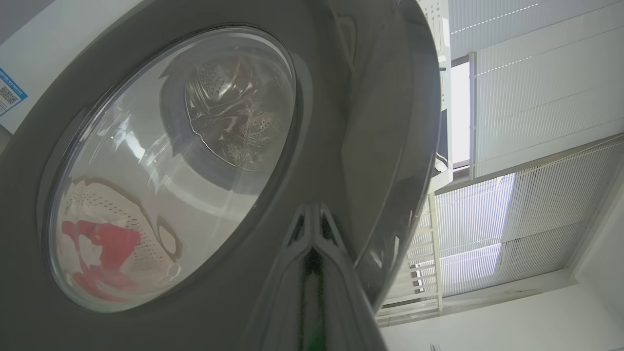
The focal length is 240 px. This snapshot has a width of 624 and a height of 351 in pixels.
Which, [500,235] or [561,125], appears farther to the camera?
[500,235]

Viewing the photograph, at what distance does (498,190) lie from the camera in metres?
1.657

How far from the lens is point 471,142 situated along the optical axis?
1400 mm

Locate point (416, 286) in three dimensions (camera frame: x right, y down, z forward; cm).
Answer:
(98.5, 110.6, 222.0)

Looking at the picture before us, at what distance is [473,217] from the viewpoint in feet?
5.922

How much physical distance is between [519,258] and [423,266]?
34.76 inches

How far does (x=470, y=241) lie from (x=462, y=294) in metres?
0.765

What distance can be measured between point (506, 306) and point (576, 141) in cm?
152.1

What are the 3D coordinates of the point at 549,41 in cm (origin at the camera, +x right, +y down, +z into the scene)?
(113.6, -61.4, 106.6)

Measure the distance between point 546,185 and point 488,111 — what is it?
0.896 m

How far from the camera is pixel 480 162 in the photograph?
149.3cm

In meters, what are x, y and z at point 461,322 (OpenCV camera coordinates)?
(1.347, 1.375, 2.079)

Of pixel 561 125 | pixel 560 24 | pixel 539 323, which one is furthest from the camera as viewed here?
pixel 539 323

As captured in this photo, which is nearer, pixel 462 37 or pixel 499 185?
pixel 462 37

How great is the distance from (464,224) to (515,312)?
3.219ft

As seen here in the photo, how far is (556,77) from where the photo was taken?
117.0cm

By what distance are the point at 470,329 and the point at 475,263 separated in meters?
0.556

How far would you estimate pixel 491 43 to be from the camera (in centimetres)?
105.3

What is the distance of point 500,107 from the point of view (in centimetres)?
126.9

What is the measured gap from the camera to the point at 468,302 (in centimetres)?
223.8

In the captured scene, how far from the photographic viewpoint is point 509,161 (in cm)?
149.4

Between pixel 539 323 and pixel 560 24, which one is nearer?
pixel 560 24

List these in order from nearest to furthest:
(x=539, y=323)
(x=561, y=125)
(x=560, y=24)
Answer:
(x=560, y=24)
(x=561, y=125)
(x=539, y=323)
